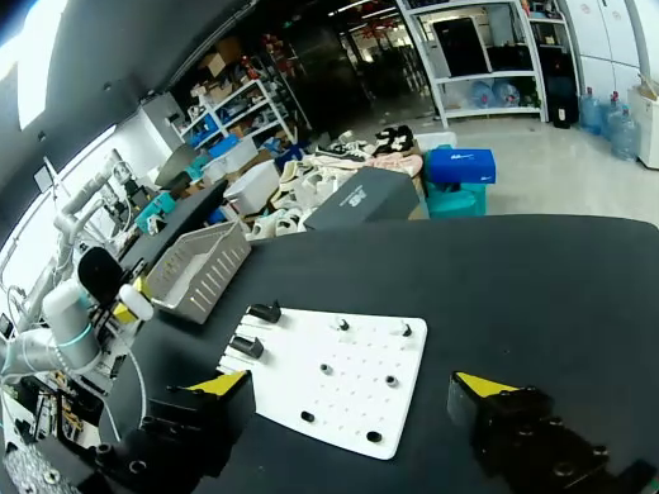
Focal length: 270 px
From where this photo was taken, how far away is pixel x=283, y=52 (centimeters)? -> 300.3 centimeters
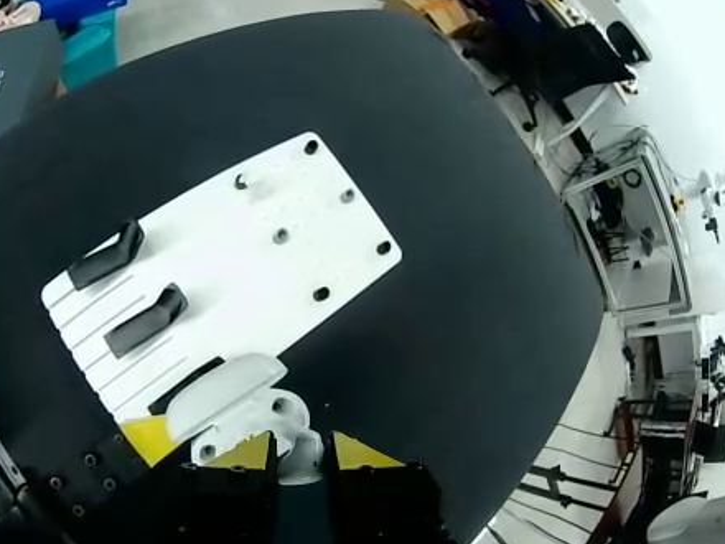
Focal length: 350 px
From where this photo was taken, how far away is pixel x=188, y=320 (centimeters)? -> 24.4 centimeters
